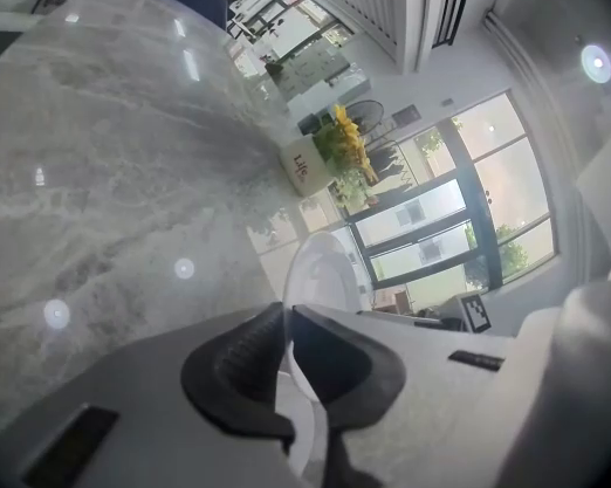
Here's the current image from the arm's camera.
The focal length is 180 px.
1. Tell me how far into the scene the spot at pixel <411, 263> sits, measured from the camera. Measure in cm.
About 342.3 cm.
2. What distance separates the spot at pixel <138, 254> from the camera (cm)?
About 9.4 cm.
3. Compute the depth of the spot at pixel <136, 166> in camera coordinates. Measure in cm.
About 9.9 cm.
